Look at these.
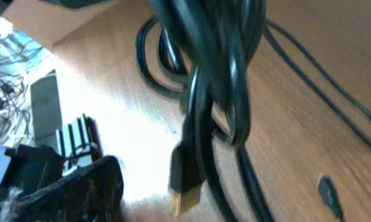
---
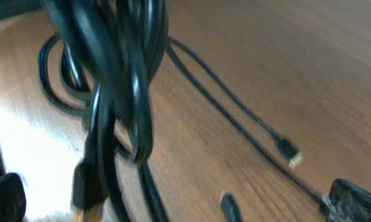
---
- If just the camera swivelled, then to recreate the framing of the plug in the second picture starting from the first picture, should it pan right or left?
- right
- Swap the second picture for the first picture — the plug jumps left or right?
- right
